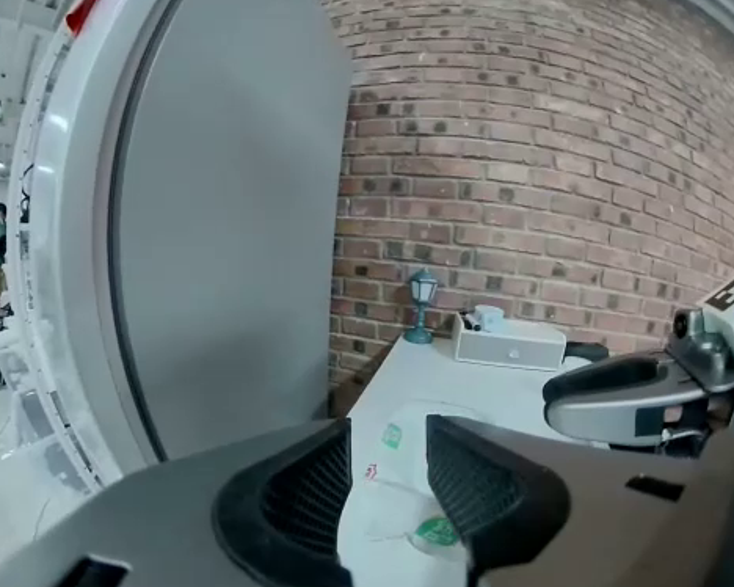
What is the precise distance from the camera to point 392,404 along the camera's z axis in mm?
325

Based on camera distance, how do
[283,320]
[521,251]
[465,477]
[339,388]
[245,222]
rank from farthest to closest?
[339,388], [521,251], [283,320], [245,222], [465,477]

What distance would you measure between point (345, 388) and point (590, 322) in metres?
0.77

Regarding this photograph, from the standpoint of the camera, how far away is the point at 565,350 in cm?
44.6

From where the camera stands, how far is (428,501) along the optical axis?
0.14 metres

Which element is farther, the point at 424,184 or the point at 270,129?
the point at 424,184

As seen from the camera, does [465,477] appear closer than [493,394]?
Yes

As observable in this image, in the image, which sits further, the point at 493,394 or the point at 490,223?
the point at 490,223

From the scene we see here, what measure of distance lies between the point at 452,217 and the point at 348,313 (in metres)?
0.40

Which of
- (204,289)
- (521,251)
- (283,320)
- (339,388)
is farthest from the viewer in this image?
(339,388)

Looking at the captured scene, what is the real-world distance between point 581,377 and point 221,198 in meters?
0.43

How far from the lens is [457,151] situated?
0.55m

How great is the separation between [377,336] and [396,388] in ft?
1.06

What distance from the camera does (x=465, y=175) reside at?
21.62 inches

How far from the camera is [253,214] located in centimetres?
33.5

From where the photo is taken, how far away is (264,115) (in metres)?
0.30

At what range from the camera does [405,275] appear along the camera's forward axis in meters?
0.64

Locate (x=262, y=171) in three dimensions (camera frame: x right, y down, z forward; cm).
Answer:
(-16.3, -18.9, 33.4)

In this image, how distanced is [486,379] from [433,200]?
0.45m

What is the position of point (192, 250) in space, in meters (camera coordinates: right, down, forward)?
(-0.206, -0.052, 0.246)

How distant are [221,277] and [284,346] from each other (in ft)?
0.67

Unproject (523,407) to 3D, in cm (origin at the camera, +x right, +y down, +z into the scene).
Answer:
(24.6, 18.1, 30.5)

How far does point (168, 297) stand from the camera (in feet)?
0.73
